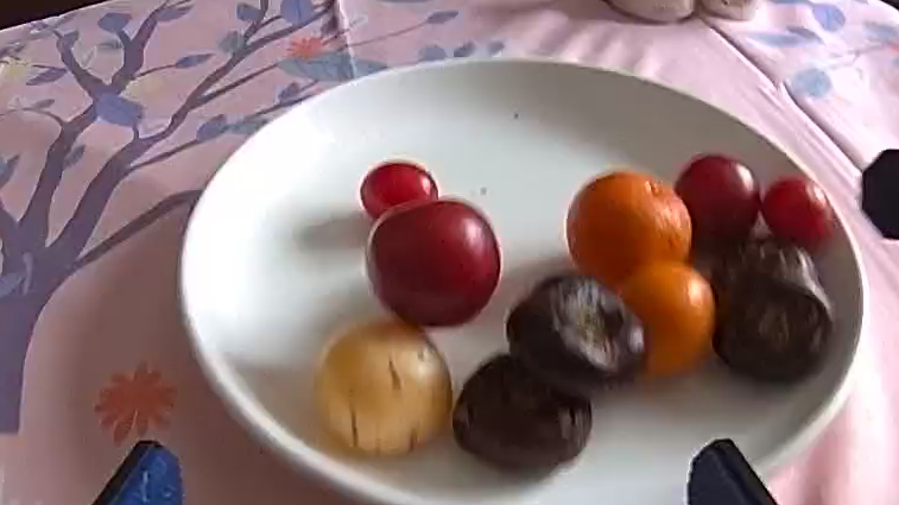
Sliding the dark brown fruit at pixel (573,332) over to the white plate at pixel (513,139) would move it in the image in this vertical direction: up.
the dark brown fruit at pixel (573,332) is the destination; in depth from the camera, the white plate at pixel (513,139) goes closer
